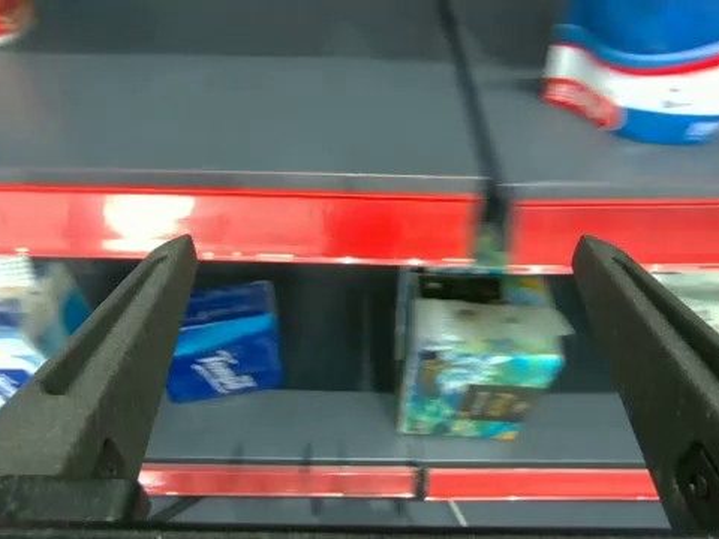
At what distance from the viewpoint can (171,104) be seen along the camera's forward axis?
0.983 feet

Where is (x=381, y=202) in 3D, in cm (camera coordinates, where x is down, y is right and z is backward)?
(-3.4, 1.1, -25.6)

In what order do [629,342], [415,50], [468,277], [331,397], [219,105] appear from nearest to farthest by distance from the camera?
1. [629,342]
2. [219,105]
3. [415,50]
4. [468,277]
5. [331,397]

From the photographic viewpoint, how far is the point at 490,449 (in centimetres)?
57.9

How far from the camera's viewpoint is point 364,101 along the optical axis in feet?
1.01

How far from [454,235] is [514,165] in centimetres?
5.0

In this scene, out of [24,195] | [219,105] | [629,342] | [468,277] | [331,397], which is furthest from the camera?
[331,397]

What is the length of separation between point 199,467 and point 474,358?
342 millimetres

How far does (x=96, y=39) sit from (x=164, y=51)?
5.9cm

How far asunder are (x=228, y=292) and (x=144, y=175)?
29.0 cm

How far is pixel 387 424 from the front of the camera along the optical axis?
600 mm

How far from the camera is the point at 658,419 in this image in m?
0.09

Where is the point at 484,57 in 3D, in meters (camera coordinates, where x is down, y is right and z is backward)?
(-0.149, 0.088, -0.349)

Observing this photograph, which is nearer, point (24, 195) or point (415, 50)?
point (24, 195)

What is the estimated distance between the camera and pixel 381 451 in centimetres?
57.9

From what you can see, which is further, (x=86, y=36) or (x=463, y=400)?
(x=463, y=400)

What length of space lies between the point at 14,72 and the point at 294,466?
461 mm

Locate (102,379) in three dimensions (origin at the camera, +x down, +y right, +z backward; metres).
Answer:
(0.018, -0.042, -0.079)

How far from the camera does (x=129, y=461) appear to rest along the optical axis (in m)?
0.09

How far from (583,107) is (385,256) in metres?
0.15

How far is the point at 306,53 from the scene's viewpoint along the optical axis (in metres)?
0.35

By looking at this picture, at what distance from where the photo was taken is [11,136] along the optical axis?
273mm

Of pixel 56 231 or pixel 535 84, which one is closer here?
pixel 56 231
